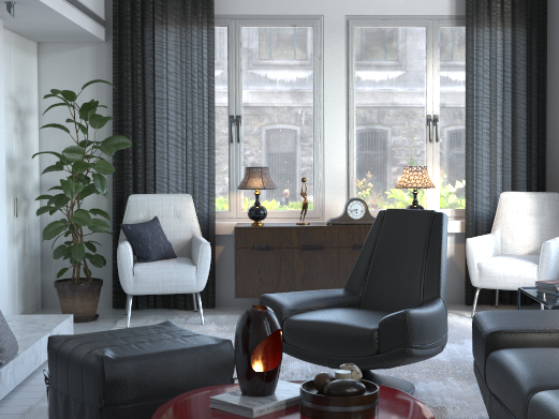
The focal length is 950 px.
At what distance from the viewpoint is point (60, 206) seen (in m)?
6.16

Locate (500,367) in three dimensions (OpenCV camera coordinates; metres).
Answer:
(0.80, 0.57, 3.41)

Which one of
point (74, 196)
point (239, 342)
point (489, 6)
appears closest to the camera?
point (239, 342)

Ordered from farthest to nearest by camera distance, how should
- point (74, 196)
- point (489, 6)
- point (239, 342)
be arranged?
point (489, 6)
point (74, 196)
point (239, 342)

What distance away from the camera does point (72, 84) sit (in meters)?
6.80

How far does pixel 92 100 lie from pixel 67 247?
100cm

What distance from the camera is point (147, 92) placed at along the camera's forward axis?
21.9 feet

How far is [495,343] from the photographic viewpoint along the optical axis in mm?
3672

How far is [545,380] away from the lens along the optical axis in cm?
310

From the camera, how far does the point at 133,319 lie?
250 inches

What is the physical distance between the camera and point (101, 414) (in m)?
3.47

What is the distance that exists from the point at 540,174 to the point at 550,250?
3.10 feet

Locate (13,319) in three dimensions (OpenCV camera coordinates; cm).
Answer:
(-152, 63, 553)

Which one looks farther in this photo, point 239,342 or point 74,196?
point 74,196

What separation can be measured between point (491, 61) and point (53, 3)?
307cm

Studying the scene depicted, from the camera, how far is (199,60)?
6.66 m

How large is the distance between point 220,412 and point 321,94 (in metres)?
4.15

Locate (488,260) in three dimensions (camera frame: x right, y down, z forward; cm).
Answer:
(137, 34, 618)

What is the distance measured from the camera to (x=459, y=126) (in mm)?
6830

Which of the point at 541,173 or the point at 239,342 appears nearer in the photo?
the point at 239,342

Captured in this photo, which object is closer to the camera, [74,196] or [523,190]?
[74,196]

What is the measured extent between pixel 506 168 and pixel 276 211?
1676mm

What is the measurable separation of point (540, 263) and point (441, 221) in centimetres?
171
